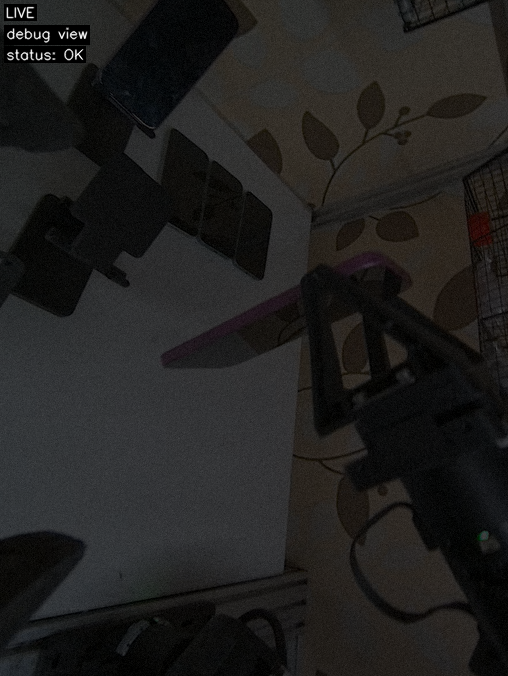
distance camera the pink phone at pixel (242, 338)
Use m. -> 0.229
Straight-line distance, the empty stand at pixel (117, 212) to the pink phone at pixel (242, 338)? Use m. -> 0.197
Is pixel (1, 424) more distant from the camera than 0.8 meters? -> no
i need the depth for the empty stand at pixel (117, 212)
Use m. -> 0.353
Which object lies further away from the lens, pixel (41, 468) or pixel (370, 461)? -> pixel (41, 468)
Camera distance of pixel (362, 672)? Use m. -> 0.555
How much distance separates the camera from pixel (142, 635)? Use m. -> 0.392
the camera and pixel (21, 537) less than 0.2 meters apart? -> yes
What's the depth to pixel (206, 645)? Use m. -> 0.336
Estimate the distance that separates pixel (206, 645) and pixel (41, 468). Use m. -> 0.211
